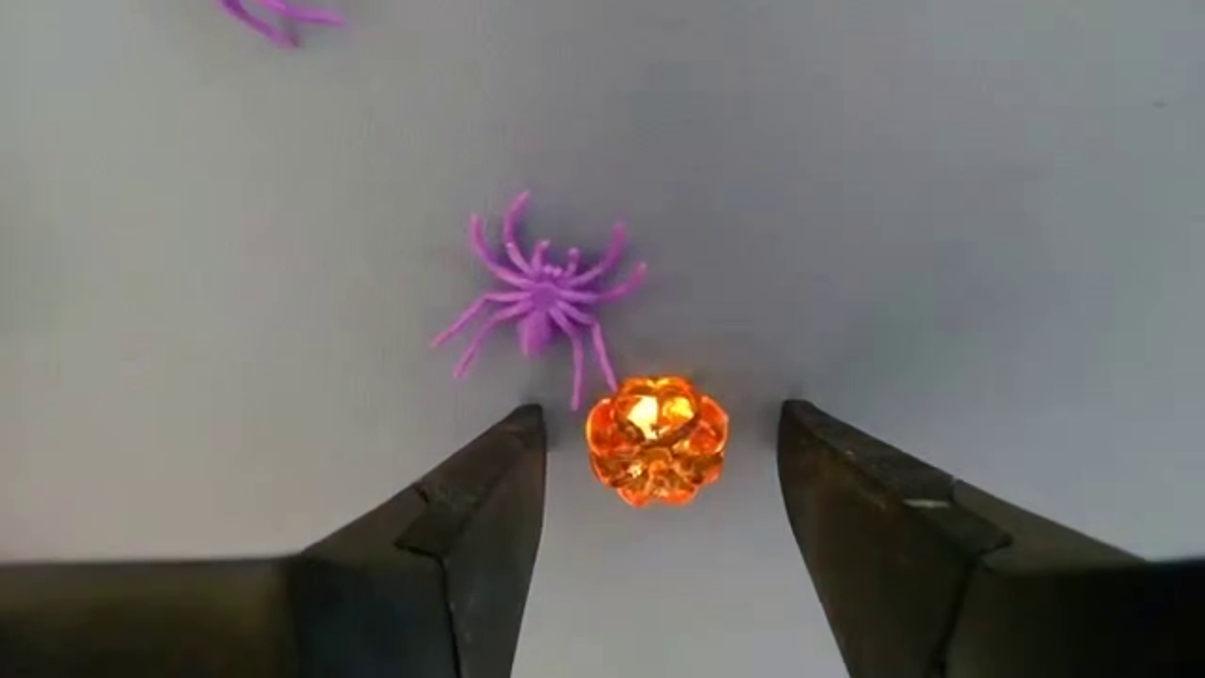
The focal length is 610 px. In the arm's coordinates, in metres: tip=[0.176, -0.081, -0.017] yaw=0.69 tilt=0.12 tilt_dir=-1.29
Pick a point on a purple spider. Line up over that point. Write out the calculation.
Purple spider: at (541, 298)
Where the gripper would land: (657, 441)
Error right in the picture ~ -0.018 m
Error up in the picture ~ 0.032 m
Picture right, in the arm's axes = (cos(yaw), sin(yaw)) = (cos(0.69), sin(0.69)) = (0.771, 0.637)
Picture up, in the arm's axes = (-sin(yaw), cos(yaw)) = (-0.637, 0.771)
Move = error right * picture right + error up * picture up = -0.018 * (0.771, 0.637) + 0.032 * (-0.637, 0.771) = (-0.034, 0.013) m
Goal = tip + move = (0.176, -0.081) + (-0.034, 0.013) = (0.142, -0.068) m
Distance to move = sqrt((-0.034)**2 + 0.013**2) = 0.036 m
Lined up before the move (within 0.02 m)? 0.036 >= 0.02, so no
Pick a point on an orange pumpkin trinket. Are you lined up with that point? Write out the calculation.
Orange pumpkin trinket: at (656, 439)
Where the gripper would land: (657, 441)
Error right in the picture ~ -0.001 m
Error up in the picture ~ 0.008 m
Picture right, in the arm's axes = (cos(yaw), sin(yaw)) = (cos(0.69), sin(0.69)) = (0.771, 0.637)
Picture up, in the arm's axes = (-sin(yaw), cos(yaw)) = (-0.637, 0.771)
Move = error right * picture right + error up * picture up = -0.001 * (0.771, 0.637) + 0.008 * (-0.637, 0.771) = (-0.006, 0.006) m
Goal = tip + move = (0.176, -0.081) + (-0.006, 0.006) = (0.170, -0.075) m
Distance to move = sqrt((-0.006)**2 + 0.006**2) = 0.008 m
Lined up (within 0.02 m)? 0.008 < 0.02, so yes
